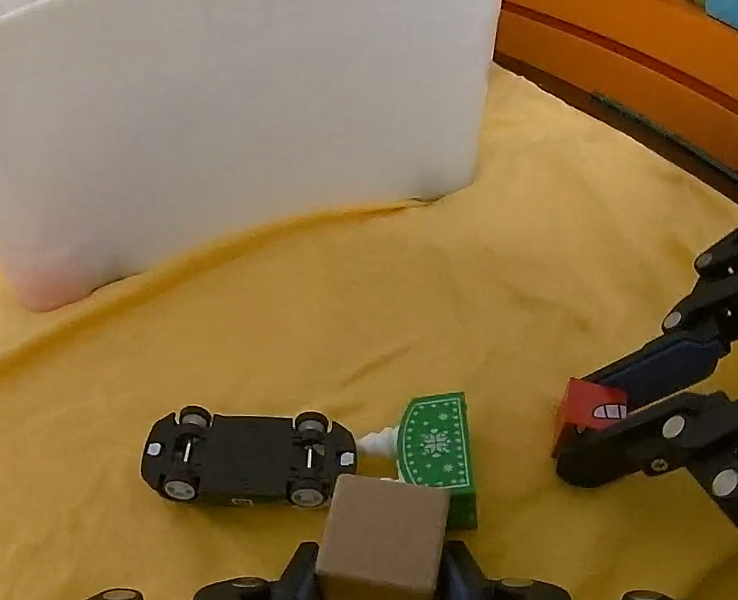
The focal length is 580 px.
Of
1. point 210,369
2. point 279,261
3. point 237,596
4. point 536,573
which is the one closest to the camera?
point 237,596

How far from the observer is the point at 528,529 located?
0.152m

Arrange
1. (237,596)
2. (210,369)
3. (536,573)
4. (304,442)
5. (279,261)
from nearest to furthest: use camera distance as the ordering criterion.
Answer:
(237,596), (536,573), (304,442), (210,369), (279,261)

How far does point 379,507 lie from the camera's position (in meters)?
0.128

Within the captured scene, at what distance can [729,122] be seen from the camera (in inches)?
13.61

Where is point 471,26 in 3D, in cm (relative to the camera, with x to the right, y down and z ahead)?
(4.2, -11.9, 22.9)

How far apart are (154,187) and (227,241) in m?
0.041

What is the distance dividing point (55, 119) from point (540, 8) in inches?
16.43

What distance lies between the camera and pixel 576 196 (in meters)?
0.281

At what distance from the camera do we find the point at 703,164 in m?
0.362

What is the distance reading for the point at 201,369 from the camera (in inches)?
8.01

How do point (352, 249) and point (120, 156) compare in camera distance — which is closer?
point (120, 156)

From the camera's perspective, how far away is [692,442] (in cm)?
12.0

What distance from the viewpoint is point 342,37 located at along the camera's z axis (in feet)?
0.701

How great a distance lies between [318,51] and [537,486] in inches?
6.91

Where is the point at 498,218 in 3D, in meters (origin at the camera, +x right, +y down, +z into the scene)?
(0.059, -0.039, 0.266)

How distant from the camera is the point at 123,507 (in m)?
0.161

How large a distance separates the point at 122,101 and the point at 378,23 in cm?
10.1

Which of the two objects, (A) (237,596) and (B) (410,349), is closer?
(A) (237,596)

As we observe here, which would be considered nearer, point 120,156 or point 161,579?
point 161,579

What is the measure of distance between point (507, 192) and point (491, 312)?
89mm

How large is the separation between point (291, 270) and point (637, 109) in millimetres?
327

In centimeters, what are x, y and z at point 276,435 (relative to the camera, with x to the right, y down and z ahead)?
(-2.7, 3.8, 16.3)
